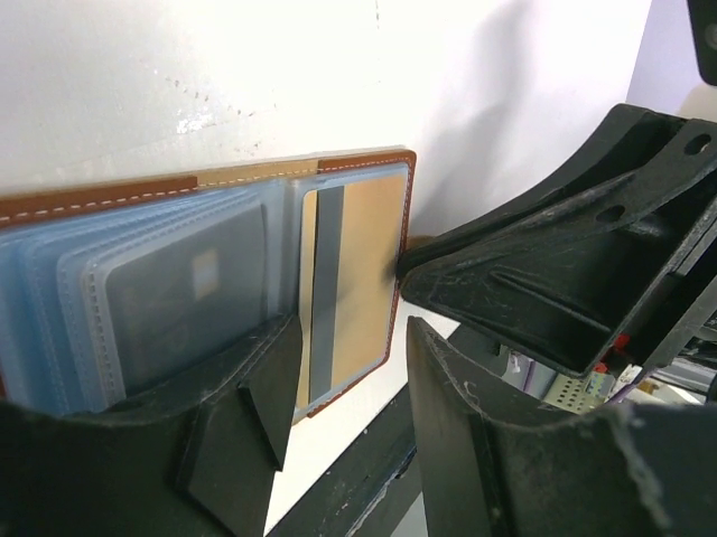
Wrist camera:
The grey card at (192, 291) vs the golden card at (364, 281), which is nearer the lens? grey card
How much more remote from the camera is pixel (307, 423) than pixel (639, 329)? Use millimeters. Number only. 25
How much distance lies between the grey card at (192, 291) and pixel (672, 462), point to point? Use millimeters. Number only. 103
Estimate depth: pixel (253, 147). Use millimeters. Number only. 120
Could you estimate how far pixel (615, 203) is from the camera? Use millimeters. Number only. 154
